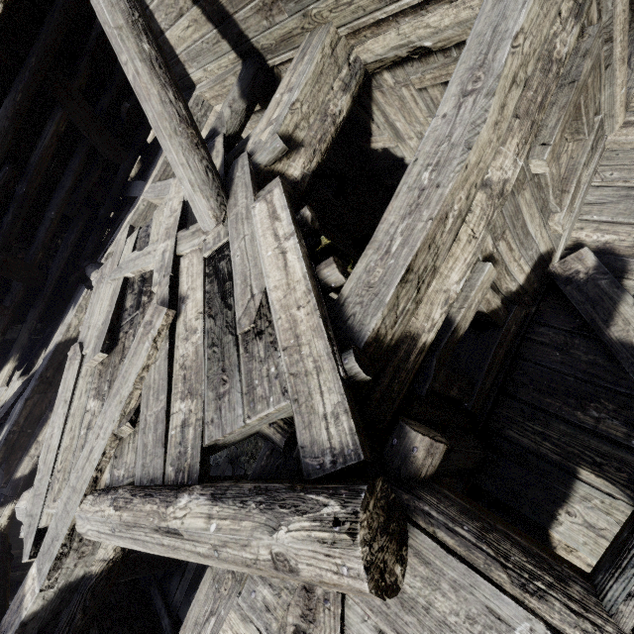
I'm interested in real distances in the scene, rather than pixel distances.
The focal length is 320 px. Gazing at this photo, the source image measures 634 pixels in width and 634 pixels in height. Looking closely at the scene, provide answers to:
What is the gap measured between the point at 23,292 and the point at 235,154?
5115 mm

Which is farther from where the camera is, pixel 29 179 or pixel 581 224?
pixel 29 179

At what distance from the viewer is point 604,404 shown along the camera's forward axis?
3.53 meters

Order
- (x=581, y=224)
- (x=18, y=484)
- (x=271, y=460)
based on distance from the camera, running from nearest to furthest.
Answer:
1. (x=271, y=460)
2. (x=581, y=224)
3. (x=18, y=484)

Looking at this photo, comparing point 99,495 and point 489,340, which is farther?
point 489,340

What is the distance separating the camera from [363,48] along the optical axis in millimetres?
4137

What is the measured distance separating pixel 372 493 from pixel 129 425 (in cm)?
239

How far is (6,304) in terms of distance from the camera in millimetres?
5910

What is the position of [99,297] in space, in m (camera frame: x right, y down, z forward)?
(-3.35, -0.30, 4.88)

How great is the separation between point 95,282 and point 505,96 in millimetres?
6062

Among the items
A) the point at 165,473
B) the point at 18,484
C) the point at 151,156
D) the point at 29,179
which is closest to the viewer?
the point at 165,473

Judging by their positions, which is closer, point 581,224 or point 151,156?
point 581,224

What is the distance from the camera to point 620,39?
3.30 meters

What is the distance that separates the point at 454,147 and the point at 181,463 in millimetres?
2981

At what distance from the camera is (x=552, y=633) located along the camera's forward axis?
4.12ft

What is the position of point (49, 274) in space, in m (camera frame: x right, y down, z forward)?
(-5.61, -0.88, 6.64)

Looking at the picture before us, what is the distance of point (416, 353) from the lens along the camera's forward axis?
2.39 m

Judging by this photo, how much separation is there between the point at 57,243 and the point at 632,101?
1026 centimetres

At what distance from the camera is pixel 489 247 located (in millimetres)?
2973

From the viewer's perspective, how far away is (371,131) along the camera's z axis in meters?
5.87

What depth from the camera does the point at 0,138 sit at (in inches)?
176

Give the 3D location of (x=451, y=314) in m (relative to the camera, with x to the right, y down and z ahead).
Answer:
(1.21, -0.02, 2.86)

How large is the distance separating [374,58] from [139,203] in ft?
16.6
